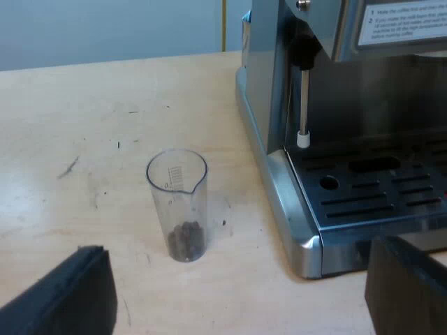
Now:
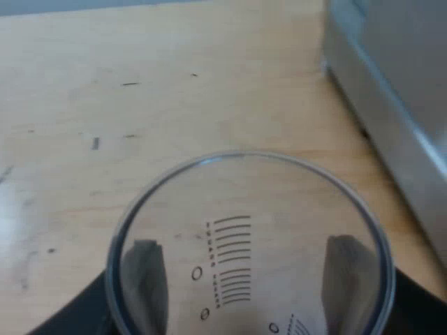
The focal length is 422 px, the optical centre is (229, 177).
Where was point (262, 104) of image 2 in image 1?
[204, 123]
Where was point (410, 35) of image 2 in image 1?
[256, 101]
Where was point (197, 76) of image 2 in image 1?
[169, 107]
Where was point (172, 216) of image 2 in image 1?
[159, 169]
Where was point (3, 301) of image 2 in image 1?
[87, 212]
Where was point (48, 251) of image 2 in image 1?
[104, 193]
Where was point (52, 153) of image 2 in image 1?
[97, 150]
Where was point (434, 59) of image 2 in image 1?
[261, 113]
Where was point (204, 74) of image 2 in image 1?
[173, 106]
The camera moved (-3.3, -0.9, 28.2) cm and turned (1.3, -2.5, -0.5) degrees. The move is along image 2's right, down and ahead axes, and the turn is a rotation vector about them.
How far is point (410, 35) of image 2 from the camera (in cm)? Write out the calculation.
Same point in image 1: (256, 101)
Lens distortion: small
With the camera's turn undone = (256, 101) rotated by (-1.3, 2.5, 0.5) degrees = (275, 111)
Shift in x = 275 - 410 = -135 px
Pixels from centre = 275 - 229 = 46 px
Depth = (focal length * move right - pixels from centre * move ahead) / shift = (422 * (-3.3) - 46 * 28.2) / (-135) = (-1392.6 - 1297.2) / (-135) = -2689.8 / (-135) = 19.9 cm
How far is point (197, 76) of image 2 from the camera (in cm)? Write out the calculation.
Same point in image 1: (169, 107)
Lens distortion: small
With the camera's turn undone = (169, 107) rotated by (-1.3, 2.5, 0.5) degrees = (188, 117)
Shift in y = 117 - 76 = 41 px
Pixels from centre = 117 - 177 = -60 px
Depth = (focal length * move down - pixels from centre * move ahead) / shift = (422 * (-0.9) - (-60) * 28.2) / 41 = (-379.8 - (-1692)) / 41 = 1312.2 / 41 = 32.0 cm
